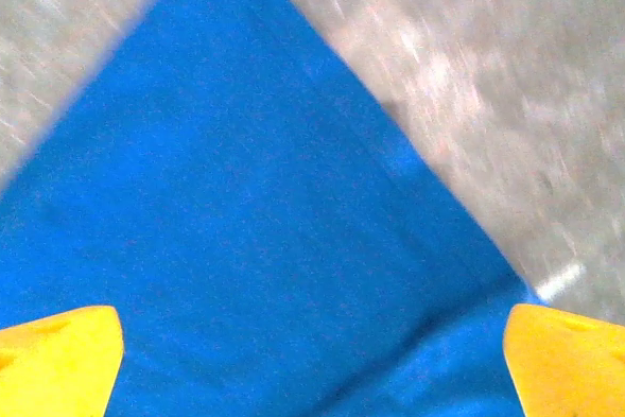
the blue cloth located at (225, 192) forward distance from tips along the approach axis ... 124 mm
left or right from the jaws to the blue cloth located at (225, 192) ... Left
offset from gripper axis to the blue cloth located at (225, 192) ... Left 46 mm and down 36 mm
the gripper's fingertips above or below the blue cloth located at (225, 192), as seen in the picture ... Below
